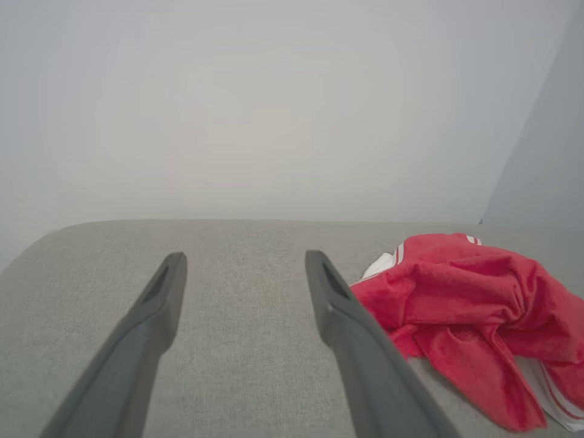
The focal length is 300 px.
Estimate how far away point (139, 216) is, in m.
0.65
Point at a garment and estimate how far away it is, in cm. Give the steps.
Position in the image: (472, 309)
Endpoints: (459, 389), (545, 270)
Span in the image = √((545 − 459)² + (389 − 270)²) = 147 px
True span ≈ 11.3 cm
Depth = focal length × true span / span in the image = 300 × 11.3 / 147 = 23.1 cm
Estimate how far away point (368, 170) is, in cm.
67.6
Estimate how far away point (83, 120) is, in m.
0.54
